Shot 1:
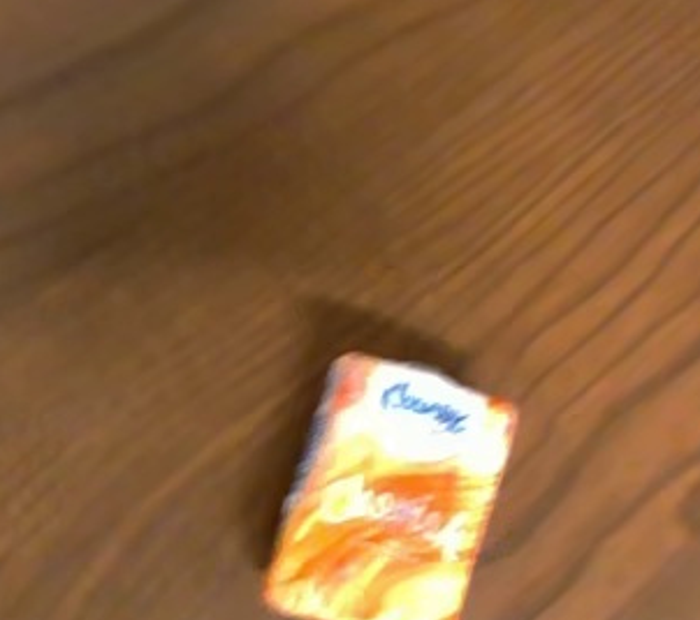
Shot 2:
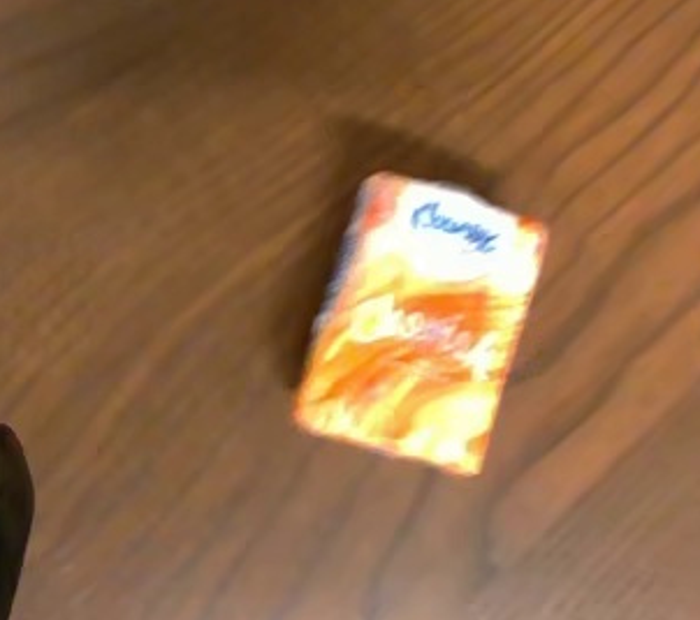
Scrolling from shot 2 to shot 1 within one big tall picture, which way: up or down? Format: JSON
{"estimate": "up"}

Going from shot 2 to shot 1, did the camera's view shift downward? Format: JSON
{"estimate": "no"}

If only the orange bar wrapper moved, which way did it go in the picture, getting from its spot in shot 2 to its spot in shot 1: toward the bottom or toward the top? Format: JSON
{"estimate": "toward the bottom"}

